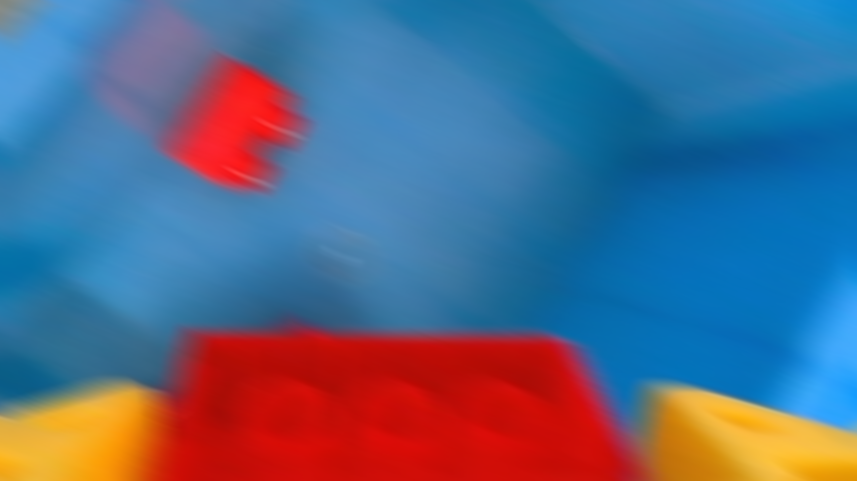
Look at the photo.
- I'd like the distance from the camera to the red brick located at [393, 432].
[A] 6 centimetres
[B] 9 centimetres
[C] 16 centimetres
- B
